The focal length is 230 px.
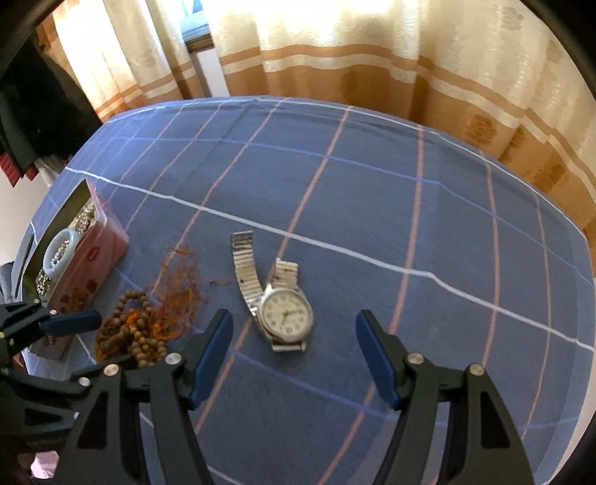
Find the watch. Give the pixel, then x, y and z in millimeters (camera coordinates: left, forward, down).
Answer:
(285, 313), at (3, 134, 36)

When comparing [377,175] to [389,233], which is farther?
[377,175]

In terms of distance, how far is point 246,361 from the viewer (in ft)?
0.436

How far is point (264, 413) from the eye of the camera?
0.381ft

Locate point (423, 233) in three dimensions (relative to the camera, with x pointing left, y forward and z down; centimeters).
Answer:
(-10.1, 15.3, -1.6)

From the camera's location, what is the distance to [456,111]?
14.24 inches

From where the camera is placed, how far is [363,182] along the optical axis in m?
0.181

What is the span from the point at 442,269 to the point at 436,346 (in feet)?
0.182

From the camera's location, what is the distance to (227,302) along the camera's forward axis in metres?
0.153

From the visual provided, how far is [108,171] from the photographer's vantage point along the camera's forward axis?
0.873ft

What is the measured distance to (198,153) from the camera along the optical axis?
0.233 metres

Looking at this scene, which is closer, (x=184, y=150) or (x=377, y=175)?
(x=377, y=175)

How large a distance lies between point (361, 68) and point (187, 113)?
0.469 metres

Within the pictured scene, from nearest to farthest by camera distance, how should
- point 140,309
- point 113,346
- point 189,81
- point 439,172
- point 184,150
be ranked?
point 113,346 < point 140,309 < point 439,172 < point 184,150 < point 189,81

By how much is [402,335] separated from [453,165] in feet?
0.599

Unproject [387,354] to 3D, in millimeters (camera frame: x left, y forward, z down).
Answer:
(-37, 75, 38)

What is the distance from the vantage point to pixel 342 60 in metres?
0.398

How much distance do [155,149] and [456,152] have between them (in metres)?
0.389
